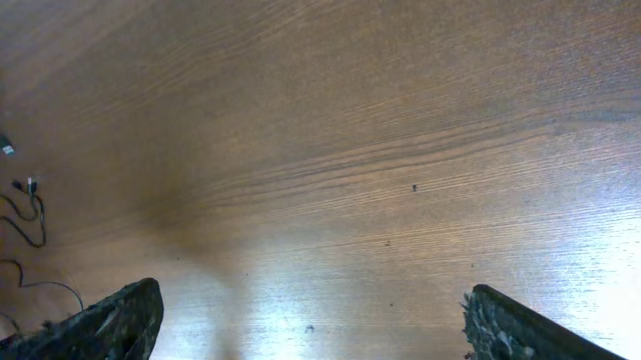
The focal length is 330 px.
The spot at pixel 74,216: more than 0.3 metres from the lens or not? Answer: yep
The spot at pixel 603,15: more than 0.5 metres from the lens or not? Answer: nope
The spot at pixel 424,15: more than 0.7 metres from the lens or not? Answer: nope
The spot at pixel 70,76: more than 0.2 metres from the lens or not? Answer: yep
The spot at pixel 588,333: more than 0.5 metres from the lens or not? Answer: nope
